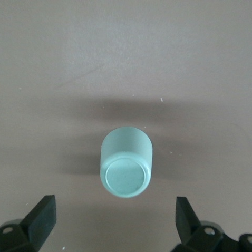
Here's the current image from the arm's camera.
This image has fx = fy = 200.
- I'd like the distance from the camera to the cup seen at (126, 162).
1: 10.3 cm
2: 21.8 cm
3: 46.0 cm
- 2
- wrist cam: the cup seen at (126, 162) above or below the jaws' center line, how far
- 1.6 cm up
